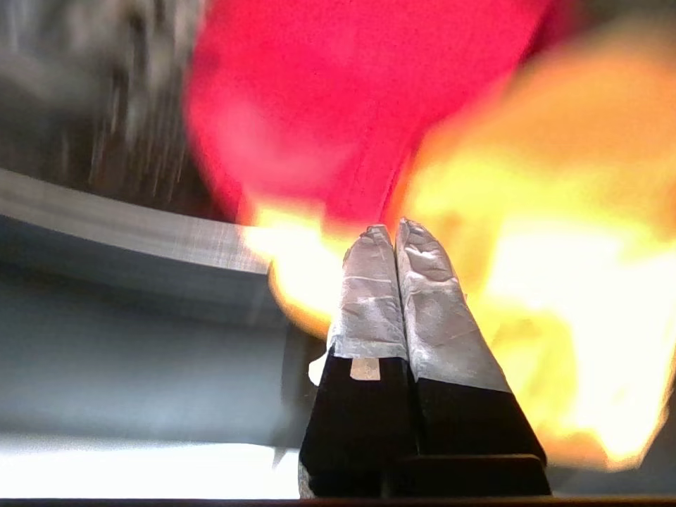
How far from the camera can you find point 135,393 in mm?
206

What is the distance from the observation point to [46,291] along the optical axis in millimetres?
201

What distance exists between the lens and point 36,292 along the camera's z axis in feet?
0.657

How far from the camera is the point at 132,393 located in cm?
20.6
